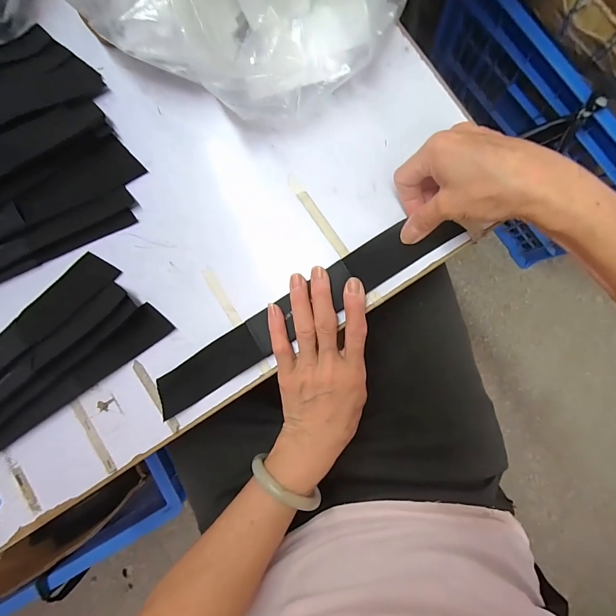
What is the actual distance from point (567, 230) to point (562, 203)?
18 millimetres

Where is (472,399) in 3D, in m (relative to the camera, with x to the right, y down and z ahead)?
(0.183, 0.102, 0.371)

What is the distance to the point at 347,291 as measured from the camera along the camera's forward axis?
0.964ft

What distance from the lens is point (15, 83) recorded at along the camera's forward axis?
0.333m

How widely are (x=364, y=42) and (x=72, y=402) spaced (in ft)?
1.367

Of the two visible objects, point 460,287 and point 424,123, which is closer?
point 424,123

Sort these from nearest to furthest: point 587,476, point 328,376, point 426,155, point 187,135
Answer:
point 426,155 → point 328,376 → point 187,135 → point 587,476

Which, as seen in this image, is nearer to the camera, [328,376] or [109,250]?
[328,376]

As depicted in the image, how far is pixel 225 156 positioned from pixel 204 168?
0.076 ft

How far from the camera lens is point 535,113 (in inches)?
26.04

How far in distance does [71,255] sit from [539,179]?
38.9 cm

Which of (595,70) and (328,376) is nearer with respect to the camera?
(328,376)

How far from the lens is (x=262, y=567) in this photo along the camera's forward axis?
0.907 feet

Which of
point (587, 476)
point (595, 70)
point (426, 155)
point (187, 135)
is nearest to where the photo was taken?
point (426, 155)

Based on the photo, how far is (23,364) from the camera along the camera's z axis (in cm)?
30.7

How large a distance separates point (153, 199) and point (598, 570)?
1.383m

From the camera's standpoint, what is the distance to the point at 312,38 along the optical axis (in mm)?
276

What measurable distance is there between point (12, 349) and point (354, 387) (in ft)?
1.051

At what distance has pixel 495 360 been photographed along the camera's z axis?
100.6 centimetres

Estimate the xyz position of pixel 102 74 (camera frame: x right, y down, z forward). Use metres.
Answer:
(-0.206, -0.234, 0.334)

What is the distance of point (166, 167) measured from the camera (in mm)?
328

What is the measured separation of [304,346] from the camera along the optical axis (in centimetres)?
29.2

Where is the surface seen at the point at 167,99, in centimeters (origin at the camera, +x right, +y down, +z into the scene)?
(-13.9, -20.5, 32.9)
